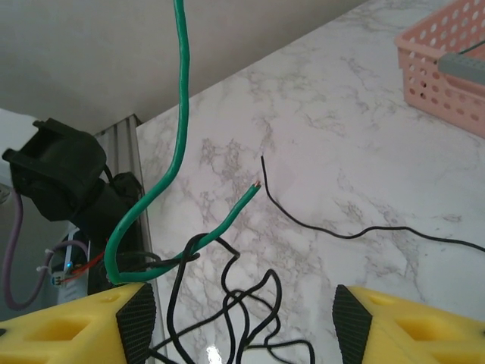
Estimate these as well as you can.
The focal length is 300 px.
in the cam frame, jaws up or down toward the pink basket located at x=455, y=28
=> In the camera picture, the vertical way to aim at the pink basket is up.
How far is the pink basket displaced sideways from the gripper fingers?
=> The left-right offset of the pink basket with respect to the end effector is 23.8 centimeters to the right.
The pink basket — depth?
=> The distance from the camera to the pink basket is 33.6 centimeters.
